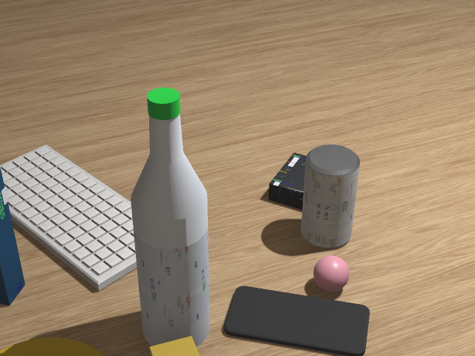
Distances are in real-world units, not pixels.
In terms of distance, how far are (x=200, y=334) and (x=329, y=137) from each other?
467mm

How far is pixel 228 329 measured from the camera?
0.857 m

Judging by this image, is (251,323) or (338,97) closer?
(251,323)

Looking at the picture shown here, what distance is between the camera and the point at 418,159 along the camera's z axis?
3.772 ft

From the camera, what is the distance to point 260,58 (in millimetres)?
1421

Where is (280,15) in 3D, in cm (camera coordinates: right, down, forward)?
(9.0, -33.7, 158.1)

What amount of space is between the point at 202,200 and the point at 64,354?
23.7 cm

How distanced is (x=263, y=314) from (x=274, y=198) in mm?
224

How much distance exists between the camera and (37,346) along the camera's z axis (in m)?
0.827

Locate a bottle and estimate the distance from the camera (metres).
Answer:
(171, 231), 0.739 metres

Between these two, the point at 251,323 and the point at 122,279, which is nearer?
the point at 251,323

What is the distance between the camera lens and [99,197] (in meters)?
1.044

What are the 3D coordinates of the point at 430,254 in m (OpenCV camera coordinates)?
(0.246, 0.097, 0.975)

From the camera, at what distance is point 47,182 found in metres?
1.068

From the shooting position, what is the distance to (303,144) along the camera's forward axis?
3.880ft

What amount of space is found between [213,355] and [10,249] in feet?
0.858

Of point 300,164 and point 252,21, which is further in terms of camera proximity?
point 252,21

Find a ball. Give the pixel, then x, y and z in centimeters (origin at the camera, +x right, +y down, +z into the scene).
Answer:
[331, 273], at (11.0, 11.1, 89.2)

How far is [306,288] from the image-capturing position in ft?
3.024
